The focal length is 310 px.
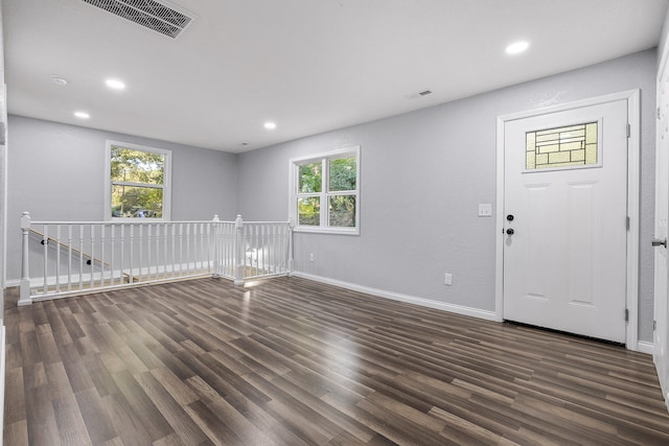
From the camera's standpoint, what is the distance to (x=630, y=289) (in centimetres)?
244

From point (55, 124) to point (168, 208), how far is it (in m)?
1.96

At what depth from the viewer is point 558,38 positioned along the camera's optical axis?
2256 millimetres

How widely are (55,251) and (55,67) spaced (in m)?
3.12

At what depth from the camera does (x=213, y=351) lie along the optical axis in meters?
2.29

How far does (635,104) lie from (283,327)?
11.2 ft

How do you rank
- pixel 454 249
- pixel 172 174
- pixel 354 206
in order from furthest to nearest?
pixel 172 174 → pixel 354 206 → pixel 454 249

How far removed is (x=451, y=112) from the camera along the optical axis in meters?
3.46

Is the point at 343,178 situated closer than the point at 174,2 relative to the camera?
No

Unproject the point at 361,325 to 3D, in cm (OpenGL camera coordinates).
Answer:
(25, -97, -292)

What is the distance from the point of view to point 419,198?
12.2ft

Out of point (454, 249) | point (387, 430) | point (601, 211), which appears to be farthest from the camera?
point (454, 249)

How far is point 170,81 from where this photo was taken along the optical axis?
10.2ft

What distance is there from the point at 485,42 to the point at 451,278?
226 cm

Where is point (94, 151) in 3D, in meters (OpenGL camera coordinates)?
(-3.81, 1.13, -4.91)

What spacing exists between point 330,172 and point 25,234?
151 inches

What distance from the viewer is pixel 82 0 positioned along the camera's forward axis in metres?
1.93

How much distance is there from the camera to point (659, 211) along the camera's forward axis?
2.10 metres

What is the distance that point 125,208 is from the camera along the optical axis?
5.30 metres

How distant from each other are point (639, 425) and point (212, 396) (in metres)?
2.19

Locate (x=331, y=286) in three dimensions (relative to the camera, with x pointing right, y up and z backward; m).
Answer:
(-0.04, -0.94, -4.55)

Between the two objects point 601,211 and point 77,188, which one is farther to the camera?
point 77,188
